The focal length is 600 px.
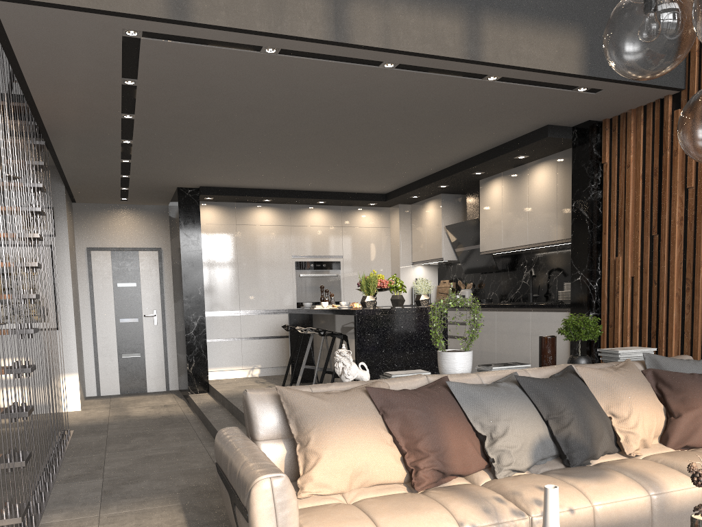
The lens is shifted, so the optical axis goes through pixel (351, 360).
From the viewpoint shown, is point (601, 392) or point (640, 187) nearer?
point (601, 392)

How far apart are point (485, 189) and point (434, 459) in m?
4.76

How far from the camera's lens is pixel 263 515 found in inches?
83.3

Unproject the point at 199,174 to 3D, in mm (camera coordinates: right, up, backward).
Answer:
(-1655, 2041, -6568)

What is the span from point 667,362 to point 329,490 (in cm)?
231

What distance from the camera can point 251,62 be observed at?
3549 millimetres

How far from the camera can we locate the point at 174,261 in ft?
26.8

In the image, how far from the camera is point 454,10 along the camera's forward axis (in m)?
3.54

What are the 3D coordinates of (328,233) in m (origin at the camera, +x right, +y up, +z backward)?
(-0.32, 1.76, -8.30)

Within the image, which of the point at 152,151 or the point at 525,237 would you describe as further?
the point at 525,237

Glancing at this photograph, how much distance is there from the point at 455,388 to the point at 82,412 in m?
5.57

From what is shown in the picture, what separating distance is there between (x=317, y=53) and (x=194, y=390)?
4910mm

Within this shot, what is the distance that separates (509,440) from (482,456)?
0.15m

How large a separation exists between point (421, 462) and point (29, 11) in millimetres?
2828

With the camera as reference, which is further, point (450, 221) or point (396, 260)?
point (396, 260)

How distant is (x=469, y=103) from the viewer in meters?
4.41

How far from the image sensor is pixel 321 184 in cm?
733

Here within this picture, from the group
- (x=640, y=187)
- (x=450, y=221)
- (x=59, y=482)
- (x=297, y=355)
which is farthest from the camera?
(x=450, y=221)

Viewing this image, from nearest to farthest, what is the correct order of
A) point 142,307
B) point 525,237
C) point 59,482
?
point 59,482 < point 525,237 < point 142,307

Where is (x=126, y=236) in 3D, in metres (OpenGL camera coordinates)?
(-3.13, 1.74, -8.37)

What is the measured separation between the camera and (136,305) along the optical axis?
8.47m

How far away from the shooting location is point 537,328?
571 cm

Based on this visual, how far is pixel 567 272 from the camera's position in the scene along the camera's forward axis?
20.2 feet
